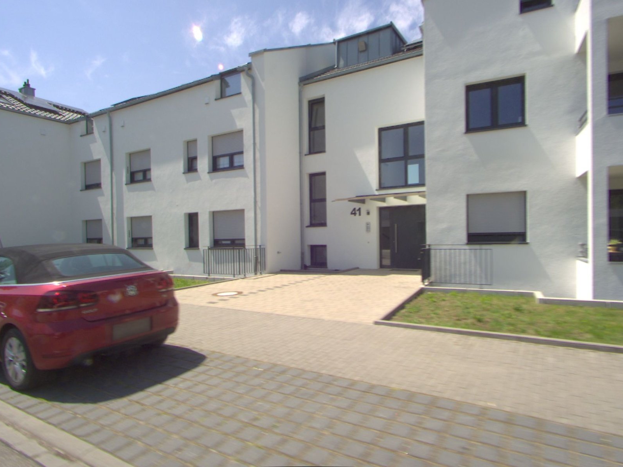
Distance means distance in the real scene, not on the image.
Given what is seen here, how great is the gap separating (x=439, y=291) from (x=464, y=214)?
7.86 feet

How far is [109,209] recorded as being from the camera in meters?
18.4

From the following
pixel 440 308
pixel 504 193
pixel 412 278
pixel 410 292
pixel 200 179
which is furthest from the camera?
pixel 200 179

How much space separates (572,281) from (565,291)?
28 cm

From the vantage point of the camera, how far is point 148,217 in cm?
1721

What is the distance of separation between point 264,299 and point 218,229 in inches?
284

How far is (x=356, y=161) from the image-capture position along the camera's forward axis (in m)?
14.5

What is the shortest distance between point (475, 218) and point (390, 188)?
13.6 feet

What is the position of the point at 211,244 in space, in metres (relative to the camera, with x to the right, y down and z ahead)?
(-3.97, 0.43, 15.06)

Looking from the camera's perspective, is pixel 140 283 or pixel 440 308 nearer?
pixel 140 283

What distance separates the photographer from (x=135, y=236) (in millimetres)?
17713

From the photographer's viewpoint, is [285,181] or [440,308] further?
[285,181]

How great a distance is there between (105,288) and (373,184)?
11351 mm

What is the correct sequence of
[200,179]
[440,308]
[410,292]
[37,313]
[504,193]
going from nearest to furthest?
[37,313], [440,308], [410,292], [504,193], [200,179]

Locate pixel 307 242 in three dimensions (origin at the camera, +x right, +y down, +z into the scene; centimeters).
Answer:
(-19, 34, 1563)

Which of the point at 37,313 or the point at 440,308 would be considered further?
the point at 440,308

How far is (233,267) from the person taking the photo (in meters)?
14.3

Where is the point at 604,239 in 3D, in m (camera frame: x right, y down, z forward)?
(5.95, 0.12, 7.84)

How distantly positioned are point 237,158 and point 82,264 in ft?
35.4

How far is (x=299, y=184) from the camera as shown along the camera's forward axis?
15510mm

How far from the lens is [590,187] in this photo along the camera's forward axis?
9.18 metres

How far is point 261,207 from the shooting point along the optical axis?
13742mm

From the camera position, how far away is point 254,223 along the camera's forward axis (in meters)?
13.9
